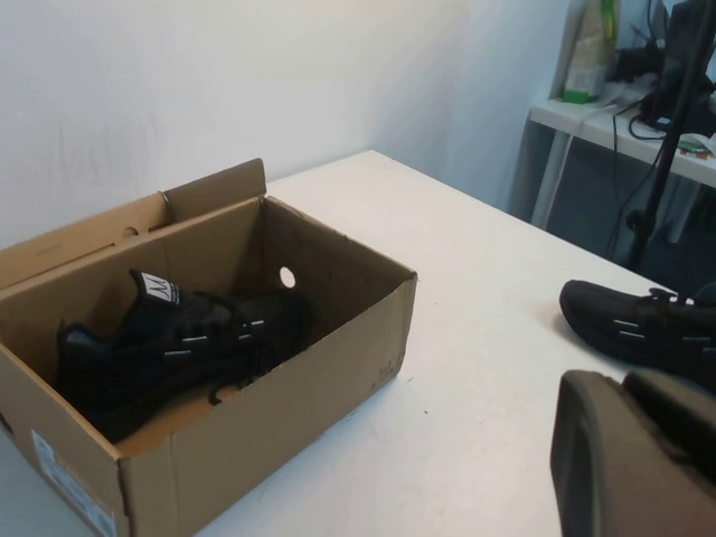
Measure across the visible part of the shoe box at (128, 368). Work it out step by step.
Real span ≈ 33.6 cm
Edge pixels: (22, 452), (317, 220)
Apparent span = √((317 − 22)² + (452 − 220)²) = 375 px
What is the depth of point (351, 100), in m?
1.09
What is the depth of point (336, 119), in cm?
108.9
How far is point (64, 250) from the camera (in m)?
0.76
